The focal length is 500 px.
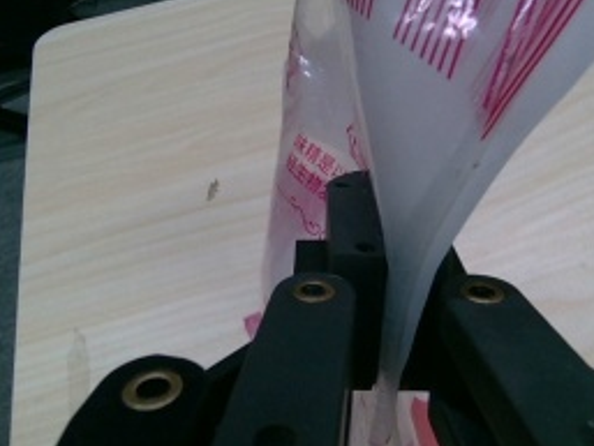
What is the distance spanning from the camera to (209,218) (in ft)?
0.938

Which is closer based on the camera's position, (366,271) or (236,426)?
(236,426)

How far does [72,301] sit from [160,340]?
0.182ft

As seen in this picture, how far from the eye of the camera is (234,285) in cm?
25.9

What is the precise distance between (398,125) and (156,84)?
308mm

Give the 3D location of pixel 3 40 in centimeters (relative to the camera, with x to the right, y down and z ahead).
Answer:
(-70.5, -44.1, 125.1)

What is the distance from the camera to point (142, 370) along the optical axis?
0.063m

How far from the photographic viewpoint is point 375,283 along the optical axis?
85mm

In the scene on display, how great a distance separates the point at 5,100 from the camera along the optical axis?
125.9 cm

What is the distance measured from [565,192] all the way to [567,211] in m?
0.012

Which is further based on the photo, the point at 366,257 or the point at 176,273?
the point at 176,273

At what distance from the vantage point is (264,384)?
0.057 meters

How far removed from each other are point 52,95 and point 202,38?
0.115 meters

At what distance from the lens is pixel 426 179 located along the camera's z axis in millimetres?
83

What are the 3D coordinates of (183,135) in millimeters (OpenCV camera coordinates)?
(-72, -56, 327)

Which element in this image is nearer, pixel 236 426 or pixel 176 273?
pixel 236 426

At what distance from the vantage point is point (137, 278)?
0.884 ft
